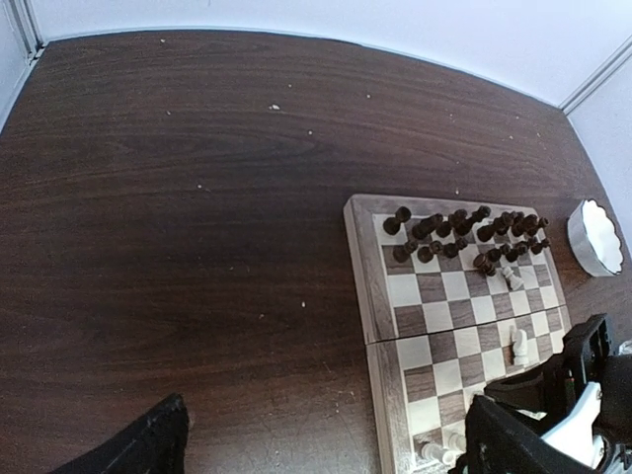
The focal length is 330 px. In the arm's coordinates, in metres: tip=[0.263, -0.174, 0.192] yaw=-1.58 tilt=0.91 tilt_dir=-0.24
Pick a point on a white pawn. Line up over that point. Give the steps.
White pawn: at (514, 281)
Spot straight below the gripper: (266, 402)
Gap right in the image ≈ 0.265 m
Gap up in the image ≈ 0.117 m
Image right, in the arm's axes = (cos(yaw), sin(yaw)) = (cos(-1.58), sin(-1.58)) = (-0.009, -1.000)
Image up, in the arm's axes = (-sin(yaw), cos(yaw)) = (1.000, -0.009)
Move = gap right × image right + gap up × image up = 0.265 × (-0.009, -1.000) + 0.117 × (1.000, -0.009) = (0.115, -0.266) m
Target = tip + move = (0.263, -0.174) + (0.115, -0.266) = (0.378, -0.440) m
Length of the move = √(0.115² + (-0.266)²) = 0.290 m
Lined up already (within 0.02 m)? 0.290 ≥ 0.02, so no
